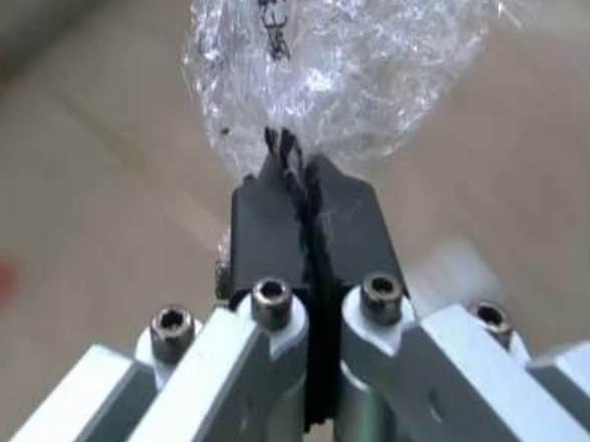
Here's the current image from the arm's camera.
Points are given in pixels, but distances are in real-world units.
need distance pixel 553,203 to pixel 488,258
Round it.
4 in.
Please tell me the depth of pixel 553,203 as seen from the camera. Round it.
26 in.
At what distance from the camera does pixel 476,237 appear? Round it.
26 in.
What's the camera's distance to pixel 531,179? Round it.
28 in.
